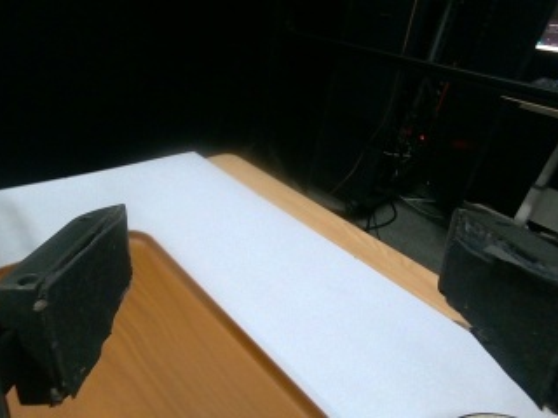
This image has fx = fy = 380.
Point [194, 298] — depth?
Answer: 0.407 m.
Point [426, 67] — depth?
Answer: 1.080 m.
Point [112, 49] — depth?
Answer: 0.996 m.
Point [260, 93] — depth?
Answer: 1.562 m.
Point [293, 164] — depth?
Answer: 1.794 m.
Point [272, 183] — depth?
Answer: 0.729 m.
